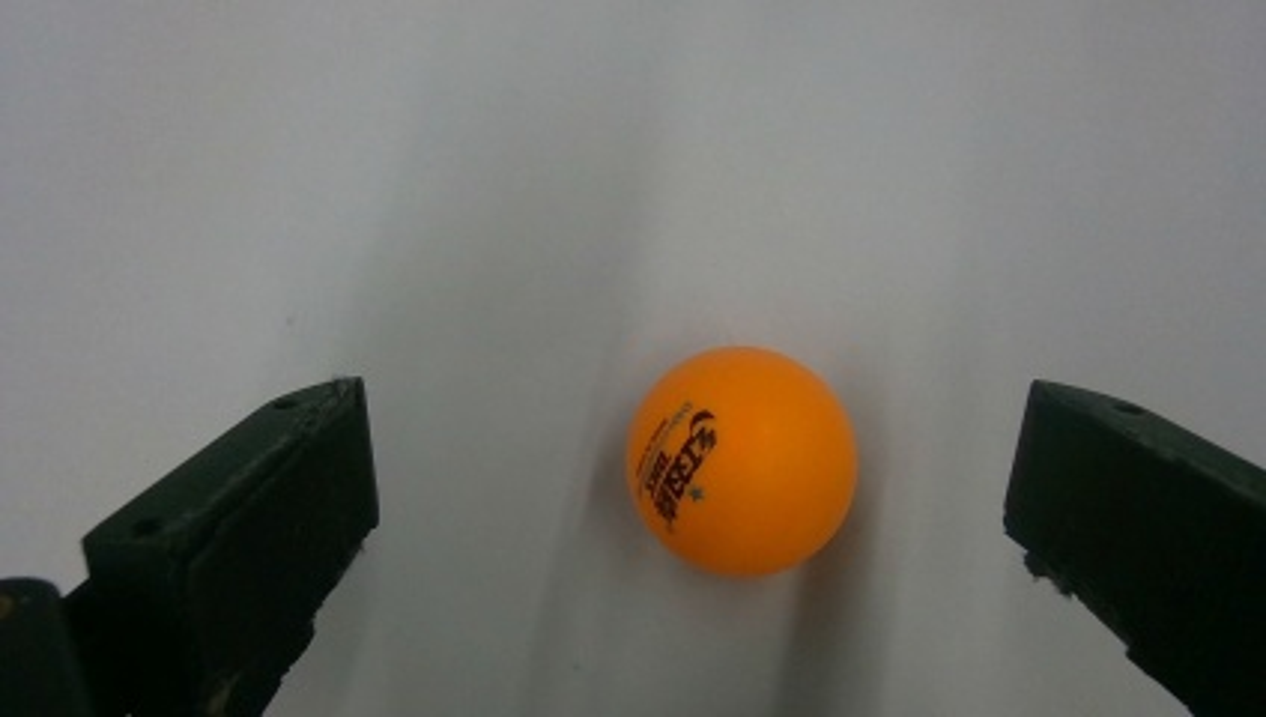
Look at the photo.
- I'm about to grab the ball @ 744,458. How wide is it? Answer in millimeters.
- 40 millimeters
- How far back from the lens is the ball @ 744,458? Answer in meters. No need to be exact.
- 0.10 meters
